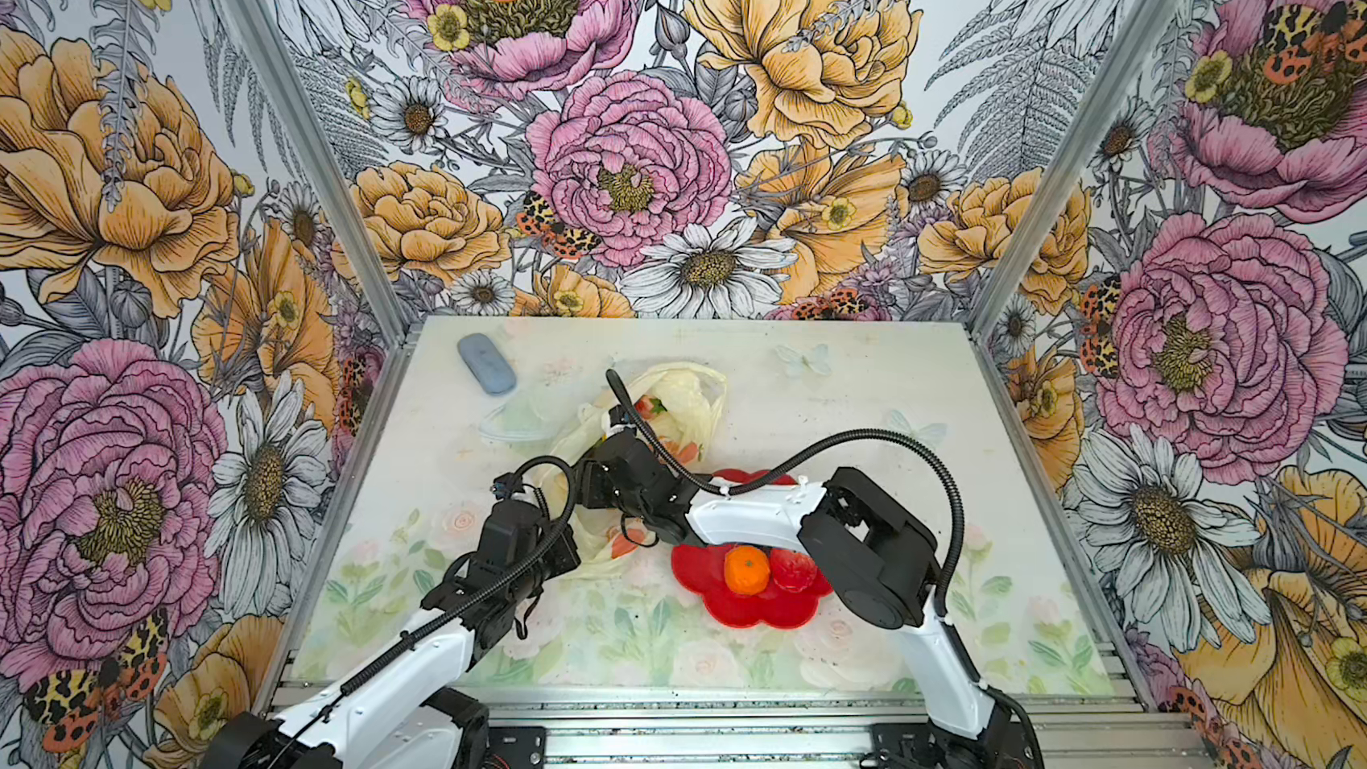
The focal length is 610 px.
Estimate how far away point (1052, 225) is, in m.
1.057
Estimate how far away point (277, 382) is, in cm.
89.9
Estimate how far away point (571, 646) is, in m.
0.846
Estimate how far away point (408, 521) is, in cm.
97.0
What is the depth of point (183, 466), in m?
0.723
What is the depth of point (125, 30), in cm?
64.3
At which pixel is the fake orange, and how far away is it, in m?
(747, 570), 0.866 m
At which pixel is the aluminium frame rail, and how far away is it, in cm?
(596, 738), 78.9 cm
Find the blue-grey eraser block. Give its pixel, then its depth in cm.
(478, 352), 115.6 cm
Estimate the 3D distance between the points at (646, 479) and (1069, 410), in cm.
74.4
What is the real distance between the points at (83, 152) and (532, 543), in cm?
58.8
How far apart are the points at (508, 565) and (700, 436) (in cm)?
42.4
